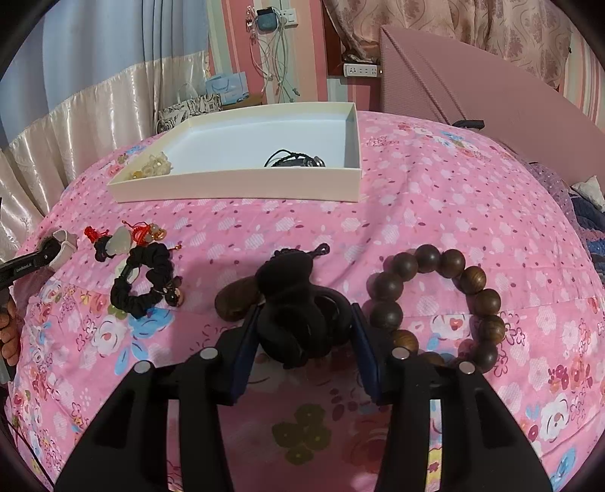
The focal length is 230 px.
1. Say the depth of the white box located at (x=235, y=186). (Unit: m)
0.206 metres.
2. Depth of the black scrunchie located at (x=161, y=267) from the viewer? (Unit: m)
0.147 metres.
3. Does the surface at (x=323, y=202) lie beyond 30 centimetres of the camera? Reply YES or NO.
NO.
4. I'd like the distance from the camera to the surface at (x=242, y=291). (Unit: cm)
14.2 centimetres.
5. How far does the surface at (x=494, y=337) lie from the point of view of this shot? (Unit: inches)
3.6 inches.
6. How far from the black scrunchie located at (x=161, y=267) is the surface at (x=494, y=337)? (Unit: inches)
8.7 inches.
